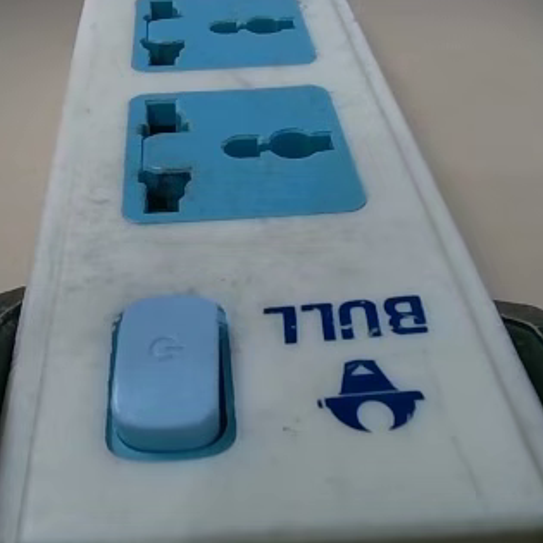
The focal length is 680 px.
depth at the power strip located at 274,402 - 67 mm
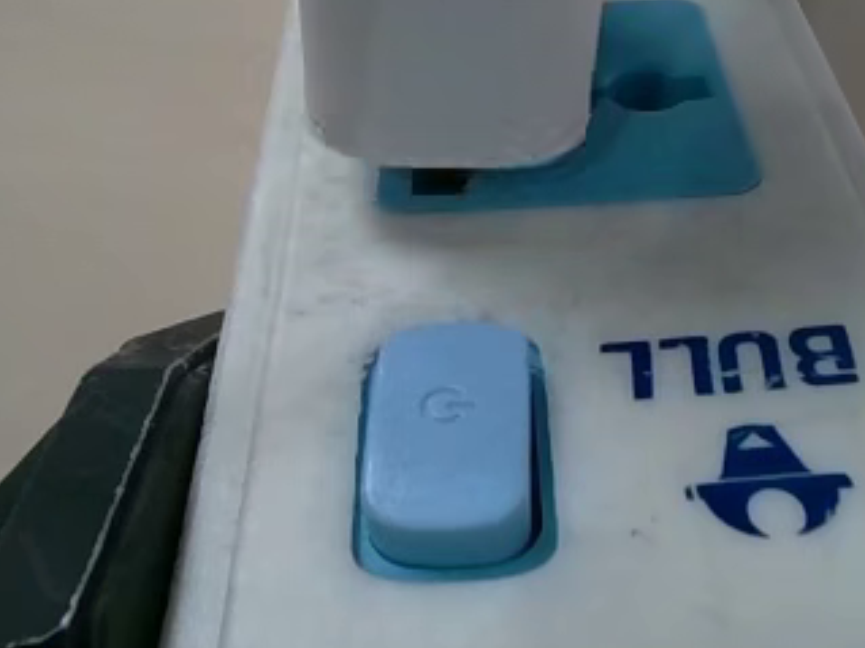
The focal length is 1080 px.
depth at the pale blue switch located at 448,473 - 66 mm
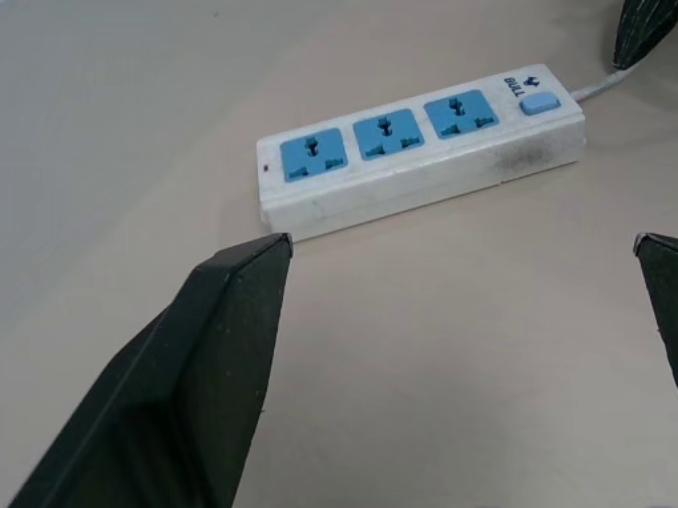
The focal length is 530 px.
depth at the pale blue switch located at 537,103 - 279 mm
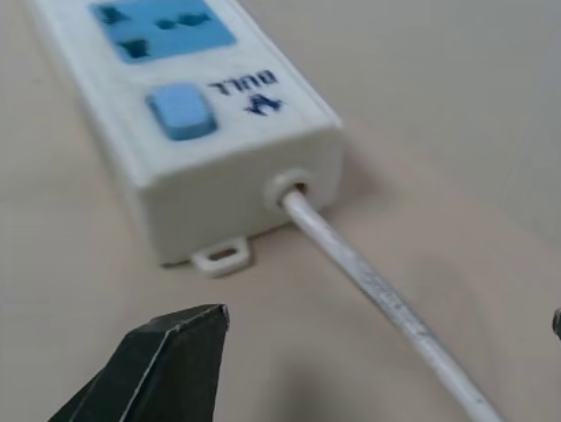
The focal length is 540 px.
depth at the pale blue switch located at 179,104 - 138 mm
